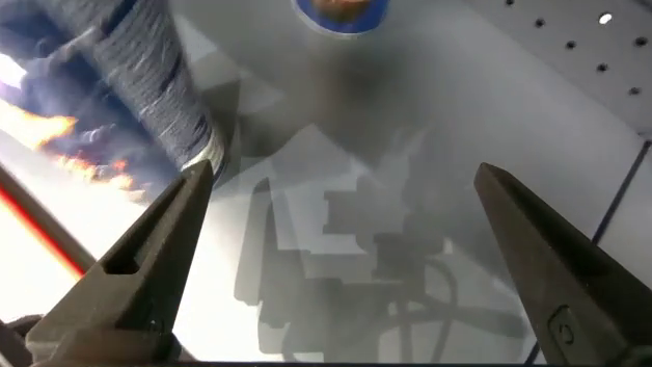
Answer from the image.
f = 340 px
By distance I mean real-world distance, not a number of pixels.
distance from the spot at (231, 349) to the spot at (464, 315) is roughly 13.0 centimeters
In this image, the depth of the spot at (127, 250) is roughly 7.8 centimeters.
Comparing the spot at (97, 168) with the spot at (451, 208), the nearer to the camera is the spot at (97, 168).
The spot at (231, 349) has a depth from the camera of 17.1 centimeters.
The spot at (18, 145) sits 18.6 centimeters from the camera.
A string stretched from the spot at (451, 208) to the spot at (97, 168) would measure 18.8 centimeters.
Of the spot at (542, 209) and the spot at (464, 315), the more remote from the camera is the spot at (464, 315).
